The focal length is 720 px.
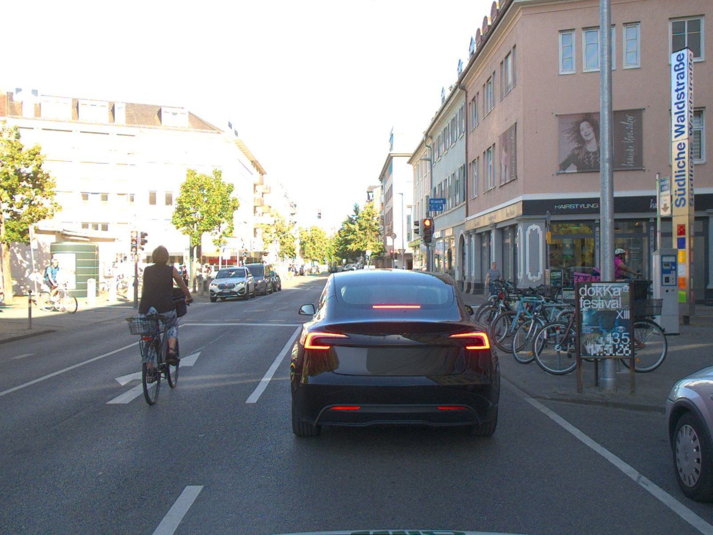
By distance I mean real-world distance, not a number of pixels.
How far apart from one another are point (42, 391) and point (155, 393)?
2.11m

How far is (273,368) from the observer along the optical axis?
35.2 ft

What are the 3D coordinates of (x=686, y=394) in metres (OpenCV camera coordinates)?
(2.32, 0.85, 5.01)

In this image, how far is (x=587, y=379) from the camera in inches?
336

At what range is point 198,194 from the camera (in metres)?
43.5

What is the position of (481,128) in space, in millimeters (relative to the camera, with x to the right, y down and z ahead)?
(6213, -6587, 35635)

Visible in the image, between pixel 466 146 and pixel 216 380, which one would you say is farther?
pixel 466 146

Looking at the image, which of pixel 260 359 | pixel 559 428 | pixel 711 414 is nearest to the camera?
pixel 711 414

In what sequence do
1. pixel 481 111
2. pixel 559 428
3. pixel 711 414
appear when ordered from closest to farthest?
pixel 711 414, pixel 559 428, pixel 481 111

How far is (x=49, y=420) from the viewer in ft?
24.1

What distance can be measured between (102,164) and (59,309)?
184 ft

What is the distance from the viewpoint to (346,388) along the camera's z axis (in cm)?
573

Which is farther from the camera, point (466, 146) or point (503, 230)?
point (466, 146)

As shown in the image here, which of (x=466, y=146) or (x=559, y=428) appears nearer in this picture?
(x=559, y=428)

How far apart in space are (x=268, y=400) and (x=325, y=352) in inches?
106

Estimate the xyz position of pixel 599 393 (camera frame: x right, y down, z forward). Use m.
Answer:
(2.83, 1.39, 8.34)

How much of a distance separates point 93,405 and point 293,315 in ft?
45.7

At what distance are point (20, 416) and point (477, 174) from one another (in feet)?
103

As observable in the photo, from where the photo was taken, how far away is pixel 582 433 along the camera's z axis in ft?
21.5

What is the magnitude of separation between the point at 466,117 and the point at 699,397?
117 feet

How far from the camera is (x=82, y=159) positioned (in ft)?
258

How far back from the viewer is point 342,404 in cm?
570

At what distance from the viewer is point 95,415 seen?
745cm
